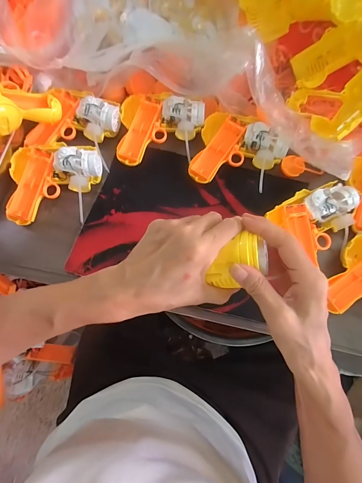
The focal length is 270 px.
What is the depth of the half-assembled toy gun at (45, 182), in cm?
40.4
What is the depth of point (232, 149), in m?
0.397
